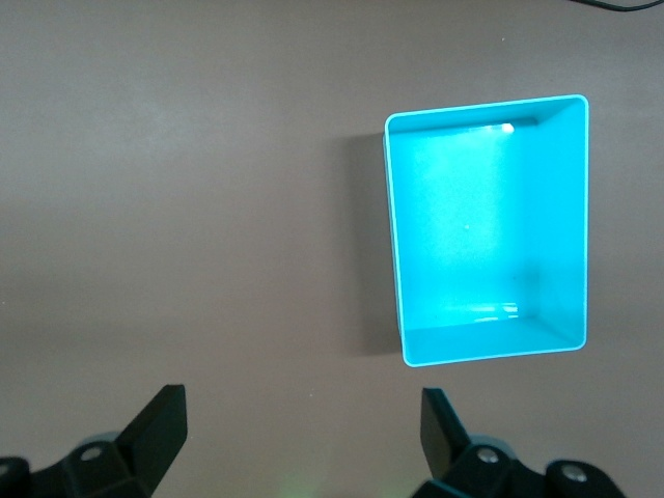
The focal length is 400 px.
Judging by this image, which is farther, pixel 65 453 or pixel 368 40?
pixel 65 453

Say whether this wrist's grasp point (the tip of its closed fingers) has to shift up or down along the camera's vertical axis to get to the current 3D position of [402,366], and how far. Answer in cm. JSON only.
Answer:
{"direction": "down", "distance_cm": 12.6}

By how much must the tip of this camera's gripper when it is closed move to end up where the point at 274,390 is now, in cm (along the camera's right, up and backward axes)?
(-8.6, -16.6, -48.3)

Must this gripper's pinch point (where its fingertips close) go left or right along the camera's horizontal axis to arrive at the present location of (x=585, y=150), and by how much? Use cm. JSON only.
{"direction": "right", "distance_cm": 31.6}

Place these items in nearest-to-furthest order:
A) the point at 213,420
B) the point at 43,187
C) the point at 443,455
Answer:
the point at 443,455 → the point at 43,187 → the point at 213,420

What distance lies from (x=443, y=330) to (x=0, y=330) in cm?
69.3

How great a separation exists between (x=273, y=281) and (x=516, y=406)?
0.445 m

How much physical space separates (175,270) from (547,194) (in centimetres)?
55.9

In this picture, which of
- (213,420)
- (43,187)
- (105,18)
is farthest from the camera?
(213,420)

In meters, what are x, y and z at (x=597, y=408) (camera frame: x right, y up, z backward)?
(0.433, -0.260, -0.655)

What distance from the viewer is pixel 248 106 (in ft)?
1.866

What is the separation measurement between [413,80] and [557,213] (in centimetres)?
27.4

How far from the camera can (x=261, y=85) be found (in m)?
0.564

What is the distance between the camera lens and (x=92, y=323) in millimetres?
625

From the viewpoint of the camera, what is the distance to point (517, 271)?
61.3 cm

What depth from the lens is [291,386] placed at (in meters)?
0.645

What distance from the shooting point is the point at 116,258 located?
60.7cm

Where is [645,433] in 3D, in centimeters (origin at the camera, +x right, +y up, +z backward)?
(51.8, -30.4, -66.3)

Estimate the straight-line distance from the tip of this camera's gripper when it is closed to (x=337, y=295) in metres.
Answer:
0.455

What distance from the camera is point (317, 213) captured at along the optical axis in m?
0.596

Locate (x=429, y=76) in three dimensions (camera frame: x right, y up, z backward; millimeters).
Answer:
(133, 246, -563)

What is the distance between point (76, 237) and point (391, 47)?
1.771 ft

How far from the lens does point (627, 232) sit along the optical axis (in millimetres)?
604

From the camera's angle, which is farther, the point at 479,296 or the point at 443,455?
the point at 479,296

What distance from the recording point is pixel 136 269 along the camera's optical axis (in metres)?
0.610

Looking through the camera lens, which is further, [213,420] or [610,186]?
[213,420]

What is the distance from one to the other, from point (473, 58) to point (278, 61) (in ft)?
0.897
